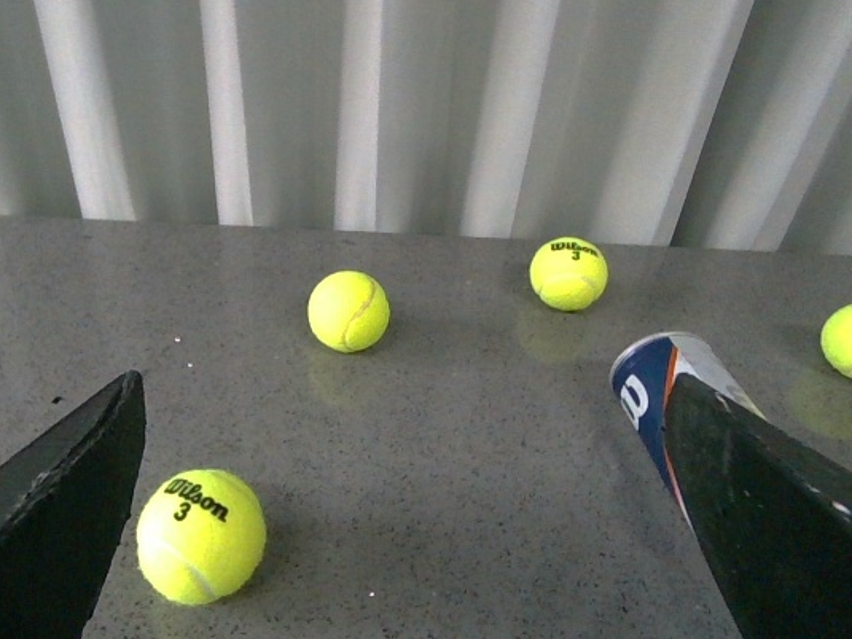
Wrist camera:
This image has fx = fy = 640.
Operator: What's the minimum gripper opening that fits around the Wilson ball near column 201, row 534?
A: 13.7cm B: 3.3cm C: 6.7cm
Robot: C
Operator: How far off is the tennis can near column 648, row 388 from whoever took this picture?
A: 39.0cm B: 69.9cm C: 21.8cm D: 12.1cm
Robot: A
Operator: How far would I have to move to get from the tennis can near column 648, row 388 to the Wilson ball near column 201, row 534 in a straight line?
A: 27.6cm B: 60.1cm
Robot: A
